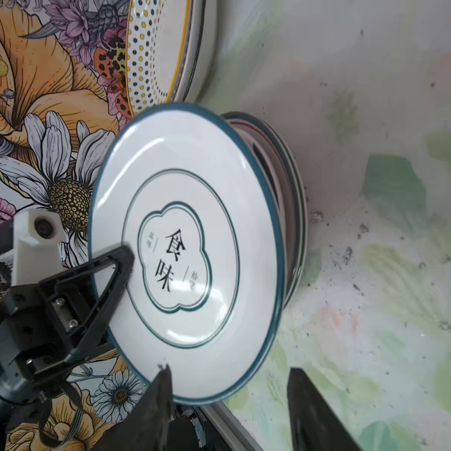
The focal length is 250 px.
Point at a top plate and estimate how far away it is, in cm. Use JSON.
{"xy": [183, 201], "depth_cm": 16.4}
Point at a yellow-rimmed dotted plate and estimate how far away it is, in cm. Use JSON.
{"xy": [158, 30], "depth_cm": 34.8}
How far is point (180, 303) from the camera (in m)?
0.17
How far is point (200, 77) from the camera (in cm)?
27.9
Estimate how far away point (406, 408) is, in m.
0.16
